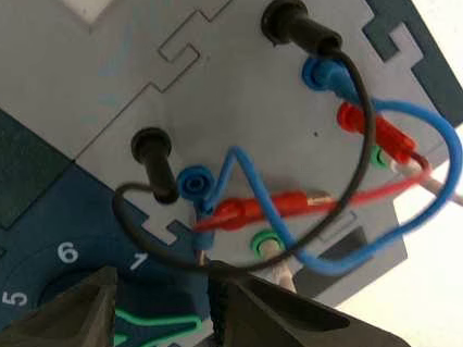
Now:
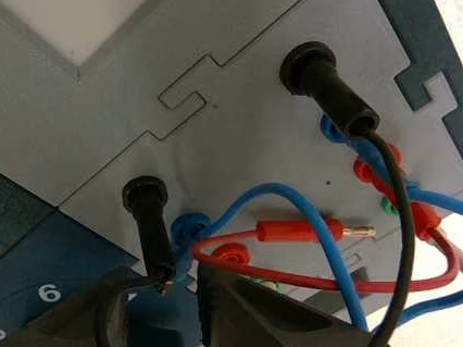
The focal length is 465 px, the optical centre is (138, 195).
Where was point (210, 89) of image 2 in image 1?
[202, 42]
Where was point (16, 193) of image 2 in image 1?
[38, 145]
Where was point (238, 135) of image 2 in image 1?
[230, 86]
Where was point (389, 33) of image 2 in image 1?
out of view
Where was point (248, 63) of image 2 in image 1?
[233, 17]
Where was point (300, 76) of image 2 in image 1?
[278, 25]
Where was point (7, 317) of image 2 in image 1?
[29, 279]
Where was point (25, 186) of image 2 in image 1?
[45, 138]
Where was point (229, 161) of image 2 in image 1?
[224, 112]
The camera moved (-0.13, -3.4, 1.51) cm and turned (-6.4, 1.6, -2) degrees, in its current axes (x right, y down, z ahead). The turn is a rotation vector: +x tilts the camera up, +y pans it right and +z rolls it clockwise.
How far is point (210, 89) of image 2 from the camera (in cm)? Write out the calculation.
Match in image 1: (202, 42)
Lens distortion: small
With the camera's turn undone = (202, 42) rotated by (6.4, -1.6, 2) degrees = (198, -15)
Parallax in y = -15 − 89 = -104 px
Pixels from centre = -15 − 195 = -210 px
Depth = (focal length × move down − pixels from centre × move ahead) / parallax = (465 × (-3.4) − (-210) × 1.51) / (-104) = (-1581 − (-317.1)) / (-104) = -1263.9 / (-104) = 12.2 cm
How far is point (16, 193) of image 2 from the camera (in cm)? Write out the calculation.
Match in image 1: (38, 145)
Lens distortion: small
With the camera's turn undone = (38, 145) rotated by (6.4, -1.6, 2) degrees = (25, 87)
Parallax in y = 87 − 193 = -106 px
Pixels from centre = 87 − 195 = -108 px
Depth = (focal length × move down − pixels from centre × move ahead) / parallax = (465 × (-3.4) − (-108) × 1.51) / (-106) = (-1581 − (-163.08)) / (-106) = -1417.92 / (-106) = 13.4 cm
